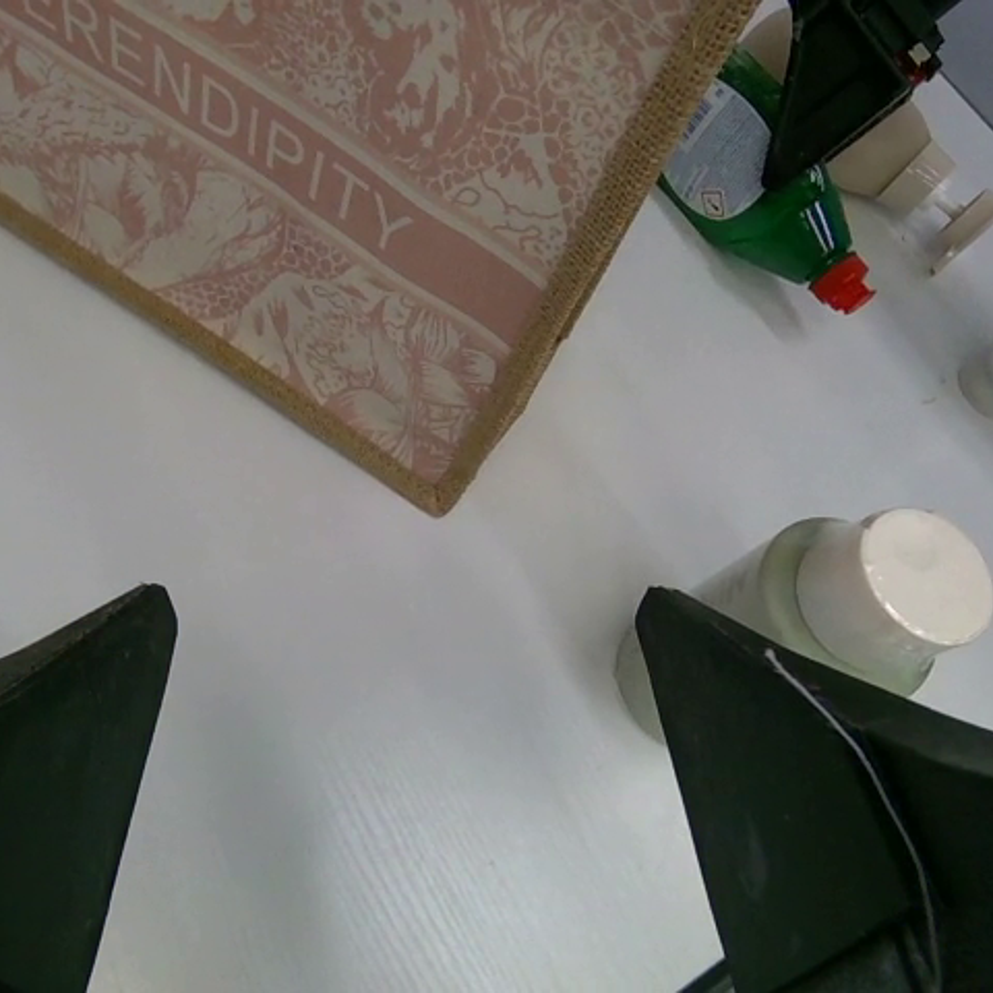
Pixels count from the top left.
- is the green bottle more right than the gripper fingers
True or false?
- true
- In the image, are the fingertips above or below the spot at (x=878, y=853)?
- In the image, the fingertips are above the spot at (x=878, y=853).
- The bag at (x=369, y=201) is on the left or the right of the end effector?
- I'd say left.
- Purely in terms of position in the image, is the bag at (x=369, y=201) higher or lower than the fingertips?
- In the image, the bag at (x=369, y=201) appears higher than the fingertips.
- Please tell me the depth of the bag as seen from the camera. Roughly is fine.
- Its depth is about 29 cm.
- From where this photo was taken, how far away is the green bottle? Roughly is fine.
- Approximately 46 cm.
